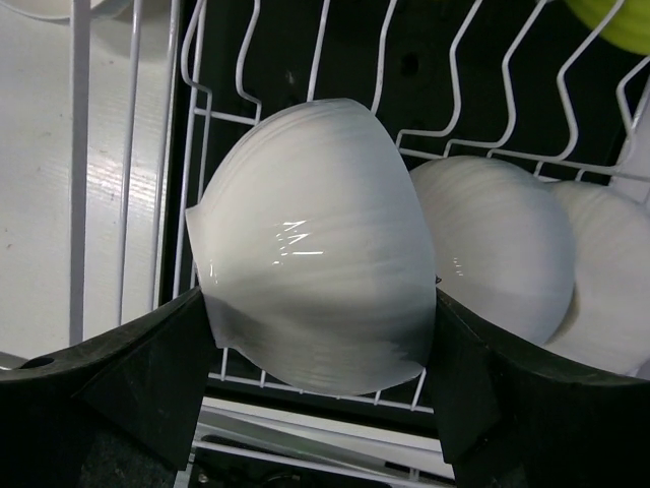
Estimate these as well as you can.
For the spot at column 197, row 145 versus the white bowl at column 317, row 295, closer to the camera is the white bowl at column 317, row 295.
The estimated depth of the spot at column 551, row 233 from the camera is 17.8 centimeters.
The straight-line distance between the spot at column 309, row 273 and the white bowl at column 317, row 295 is 0.7 centimeters.
distance from the spot at column 368, row 143 to the spot at column 197, row 145 is roughly 17.1 centimeters
For the spot at column 64, row 267 versus the spot at column 184, row 327, closer to the camera is the spot at column 184, row 327.
The camera sees the spot at column 582, row 74 at a depth of 25.8 centimeters.
The depth of the spot at column 309, row 273 is 11.3 centimeters.
The spot at column 368, row 143 has a depth from the camera of 12.3 centimeters.
